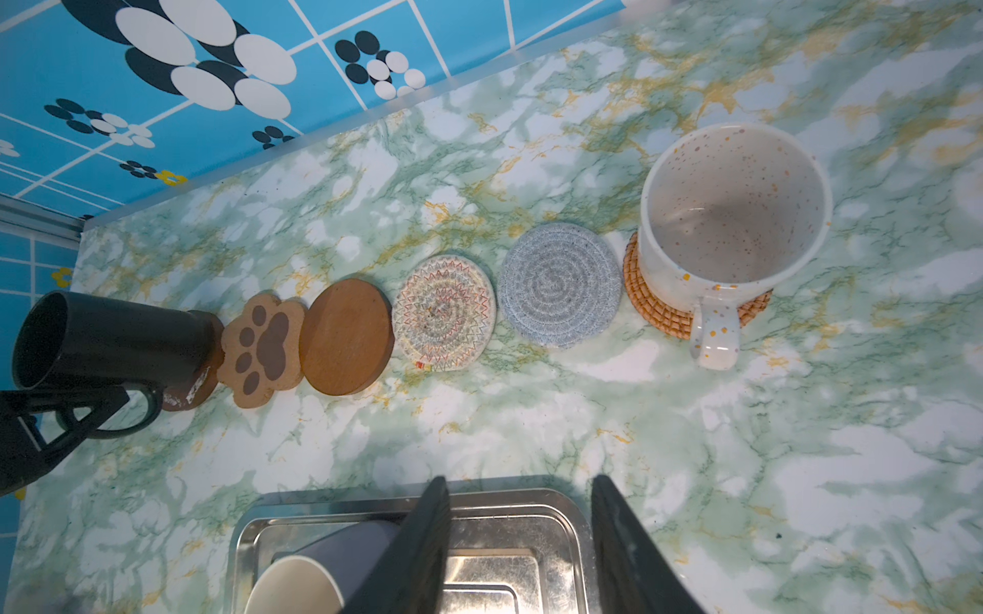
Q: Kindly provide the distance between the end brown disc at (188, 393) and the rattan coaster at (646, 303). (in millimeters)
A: Just about 493 mm.
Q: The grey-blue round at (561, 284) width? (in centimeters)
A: Maybe 10.8 cm.
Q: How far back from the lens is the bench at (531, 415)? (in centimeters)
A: Its depth is about 28.6 cm.
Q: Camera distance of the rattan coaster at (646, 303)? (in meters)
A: Maybe 0.275 m.
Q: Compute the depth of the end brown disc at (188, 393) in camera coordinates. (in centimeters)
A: About 38.5 cm.
